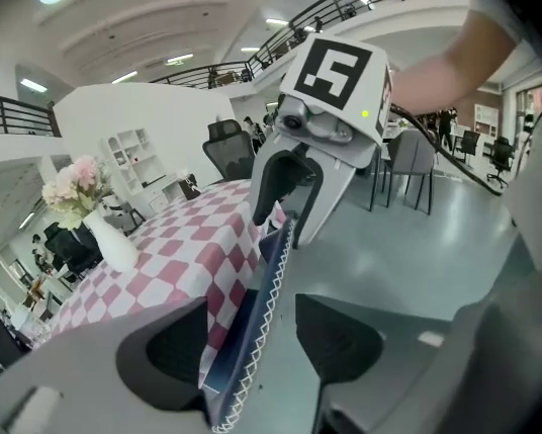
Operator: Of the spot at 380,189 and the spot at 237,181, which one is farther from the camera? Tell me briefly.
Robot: The farther one is the spot at 380,189.
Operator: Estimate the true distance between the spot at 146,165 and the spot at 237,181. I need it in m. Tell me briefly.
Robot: Looks like 3.05 meters.
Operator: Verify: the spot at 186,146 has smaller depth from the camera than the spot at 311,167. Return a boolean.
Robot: False
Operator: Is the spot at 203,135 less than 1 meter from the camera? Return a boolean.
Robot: False
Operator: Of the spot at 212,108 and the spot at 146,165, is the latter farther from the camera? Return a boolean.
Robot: False
